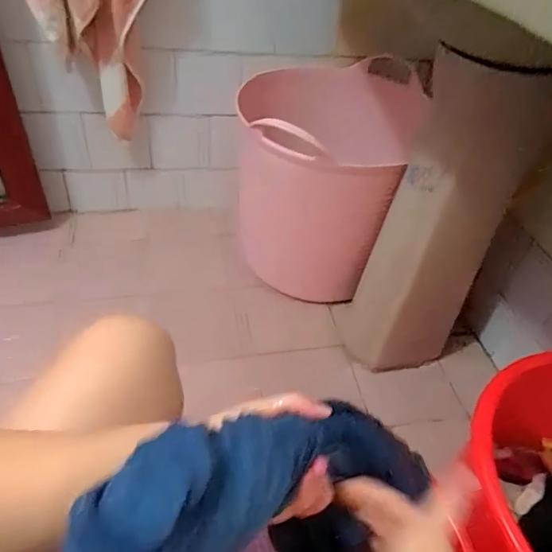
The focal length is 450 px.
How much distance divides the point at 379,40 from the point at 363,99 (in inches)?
7.11

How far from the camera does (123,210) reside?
118.3 centimetres

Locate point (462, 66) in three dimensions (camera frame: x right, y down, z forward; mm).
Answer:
(283, -318, 690)

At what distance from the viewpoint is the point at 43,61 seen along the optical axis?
88.5 cm

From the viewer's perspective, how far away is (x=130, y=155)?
110.3 centimetres

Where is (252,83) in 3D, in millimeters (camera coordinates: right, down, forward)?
(-51, -422, 993)

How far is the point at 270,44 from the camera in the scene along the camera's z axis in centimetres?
115.1

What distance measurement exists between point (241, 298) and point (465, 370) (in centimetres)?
52.2

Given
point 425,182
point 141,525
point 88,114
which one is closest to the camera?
point 141,525

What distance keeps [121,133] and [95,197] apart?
19.0cm

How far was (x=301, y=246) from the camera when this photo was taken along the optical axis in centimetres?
111.9

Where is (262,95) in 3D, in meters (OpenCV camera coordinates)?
(-0.030, -0.410, 1.035)

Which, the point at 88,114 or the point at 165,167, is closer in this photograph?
the point at 88,114

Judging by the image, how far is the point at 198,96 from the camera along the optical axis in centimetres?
101.3

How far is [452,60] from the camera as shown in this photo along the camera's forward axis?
688 mm

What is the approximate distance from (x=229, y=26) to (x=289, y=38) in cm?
15.5

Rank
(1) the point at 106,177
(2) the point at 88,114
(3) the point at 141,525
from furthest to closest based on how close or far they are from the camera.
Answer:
(1) the point at 106,177 > (2) the point at 88,114 > (3) the point at 141,525

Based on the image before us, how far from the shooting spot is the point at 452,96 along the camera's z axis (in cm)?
71.7

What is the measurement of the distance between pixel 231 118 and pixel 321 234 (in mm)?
345

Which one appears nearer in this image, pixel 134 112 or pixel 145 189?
pixel 134 112

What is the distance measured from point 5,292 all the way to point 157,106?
0.53 metres

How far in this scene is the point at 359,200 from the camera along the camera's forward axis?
1.01 meters

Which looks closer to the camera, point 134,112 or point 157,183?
point 134,112
